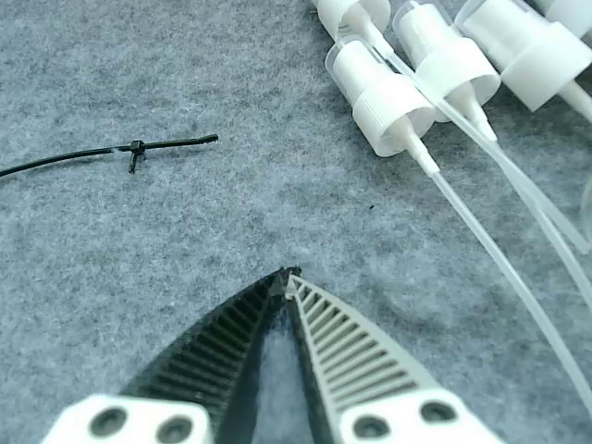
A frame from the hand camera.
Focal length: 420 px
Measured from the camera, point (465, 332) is 5 in away.
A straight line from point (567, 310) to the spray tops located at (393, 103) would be 3 in long.
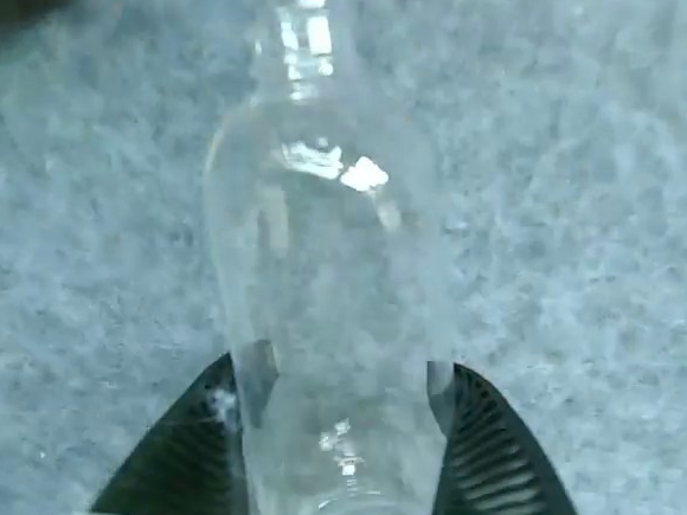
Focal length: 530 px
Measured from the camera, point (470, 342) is 5 in away.
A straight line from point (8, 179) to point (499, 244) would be 4 in long.
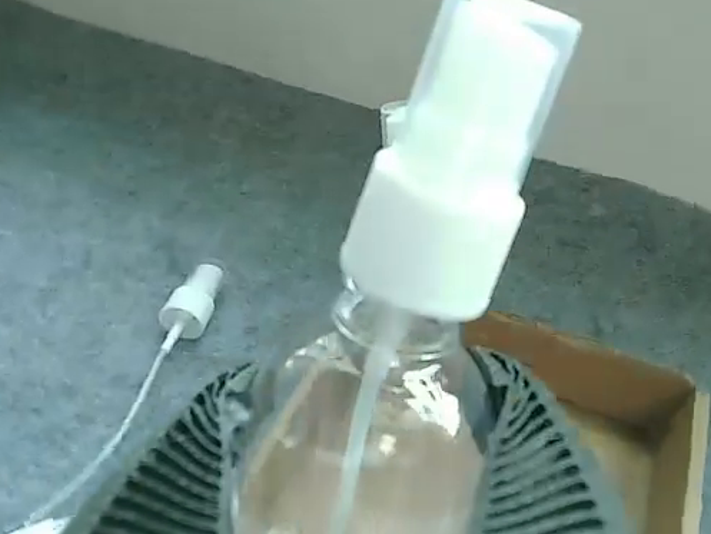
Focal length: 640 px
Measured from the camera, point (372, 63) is 18 in away.
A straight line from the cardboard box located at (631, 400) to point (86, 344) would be 10 in long.
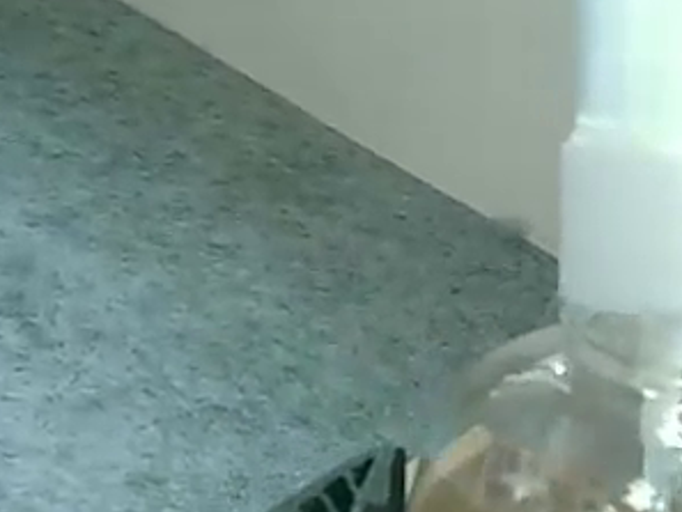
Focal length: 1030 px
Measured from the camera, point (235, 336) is 11 in away.
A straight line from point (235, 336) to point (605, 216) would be 7 in long.
